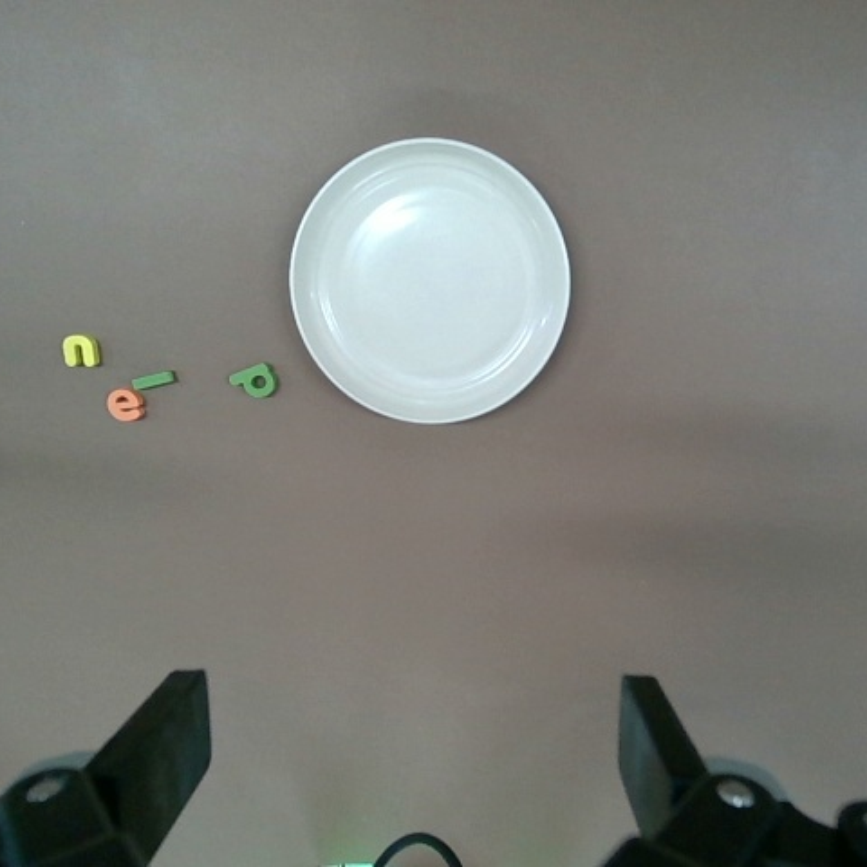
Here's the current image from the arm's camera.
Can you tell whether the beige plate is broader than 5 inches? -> yes
